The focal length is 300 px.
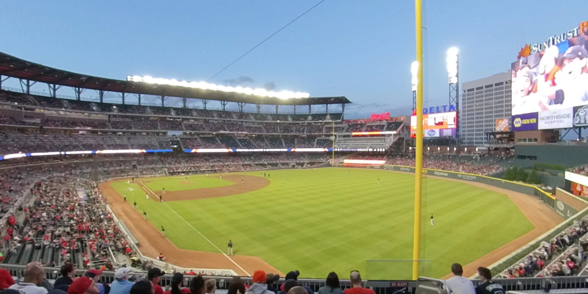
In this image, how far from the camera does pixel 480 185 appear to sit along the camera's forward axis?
41118 millimetres

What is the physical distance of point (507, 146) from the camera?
5335 cm

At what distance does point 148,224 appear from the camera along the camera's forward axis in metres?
22.9

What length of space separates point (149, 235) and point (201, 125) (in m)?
59.7

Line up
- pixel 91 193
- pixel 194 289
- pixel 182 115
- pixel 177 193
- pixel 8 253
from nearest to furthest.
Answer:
pixel 194 289, pixel 8 253, pixel 91 193, pixel 177 193, pixel 182 115

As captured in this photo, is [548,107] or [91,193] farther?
[548,107]

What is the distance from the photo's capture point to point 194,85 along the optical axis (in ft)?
211

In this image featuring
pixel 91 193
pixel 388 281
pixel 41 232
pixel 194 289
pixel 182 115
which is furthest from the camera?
pixel 182 115

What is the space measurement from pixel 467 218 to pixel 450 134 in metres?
36.1

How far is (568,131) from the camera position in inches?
1550

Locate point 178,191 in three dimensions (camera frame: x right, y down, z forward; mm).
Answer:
(-14473, 5580, 37305)

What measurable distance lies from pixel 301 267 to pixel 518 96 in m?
42.2

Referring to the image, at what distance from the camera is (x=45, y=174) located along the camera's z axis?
40014 mm

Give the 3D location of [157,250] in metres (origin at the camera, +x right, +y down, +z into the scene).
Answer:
(-8.19, 6.19, 17.77)

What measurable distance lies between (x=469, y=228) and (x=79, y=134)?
62736 millimetres

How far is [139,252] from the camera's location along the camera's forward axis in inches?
650

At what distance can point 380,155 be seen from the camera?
77592mm

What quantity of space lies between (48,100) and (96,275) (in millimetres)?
65345

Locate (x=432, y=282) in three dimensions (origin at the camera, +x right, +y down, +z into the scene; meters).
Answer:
(2.43, 2.38, 5.25)

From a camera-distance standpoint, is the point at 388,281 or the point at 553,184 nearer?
the point at 388,281

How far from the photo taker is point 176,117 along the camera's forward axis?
74410 millimetres

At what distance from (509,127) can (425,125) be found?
14506 millimetres

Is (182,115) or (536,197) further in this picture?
(182,115)
